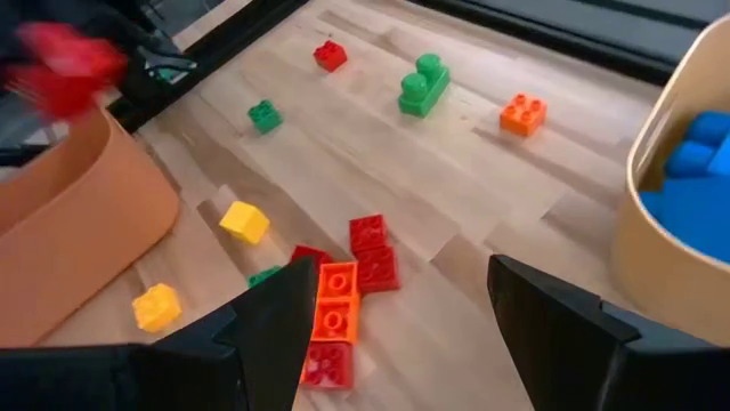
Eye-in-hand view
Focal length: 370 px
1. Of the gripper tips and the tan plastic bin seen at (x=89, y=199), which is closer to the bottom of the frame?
the gripper tips
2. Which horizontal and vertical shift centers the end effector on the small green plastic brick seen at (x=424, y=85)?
right 4.4 centimetres and up 3.8 centimetres
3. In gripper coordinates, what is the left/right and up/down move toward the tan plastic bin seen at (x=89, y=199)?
left 26.2 centimetres and down 5.3 centimetres
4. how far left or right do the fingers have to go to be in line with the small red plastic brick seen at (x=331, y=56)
left 6.5 centimetres
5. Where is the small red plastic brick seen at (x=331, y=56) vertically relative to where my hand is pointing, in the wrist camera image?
up 6.9 centimetres
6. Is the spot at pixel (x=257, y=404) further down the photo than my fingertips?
yes
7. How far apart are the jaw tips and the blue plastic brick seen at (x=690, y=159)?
24.9 centimetres
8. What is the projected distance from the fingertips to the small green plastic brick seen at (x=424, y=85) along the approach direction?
31.3 centimetres
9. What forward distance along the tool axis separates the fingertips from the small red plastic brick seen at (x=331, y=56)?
42.8 centimetres
